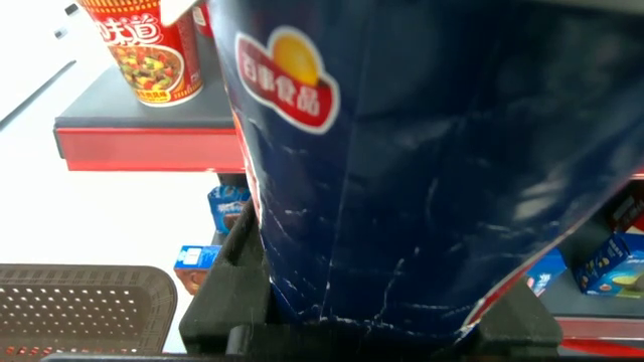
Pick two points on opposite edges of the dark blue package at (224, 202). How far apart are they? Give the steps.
Physical size: about 7.9 cm
Edges: (214, 221), (234, 186)
Size in pixels = sqrt((234 - 214)^2 + (221 - 186)^2) = 40 px
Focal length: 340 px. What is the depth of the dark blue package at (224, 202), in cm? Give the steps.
Depth = focal length * physical size / size in pixels = 340 * 7.9 / 40 = 67.2 cm
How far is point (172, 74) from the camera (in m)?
0.285
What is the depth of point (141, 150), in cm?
29.0
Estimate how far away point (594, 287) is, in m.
0.600
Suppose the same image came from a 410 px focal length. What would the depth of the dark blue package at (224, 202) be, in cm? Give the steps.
Depth = focal length * physical size / size in pixels = 410 * 7.9 / 40 = 81.0 cm
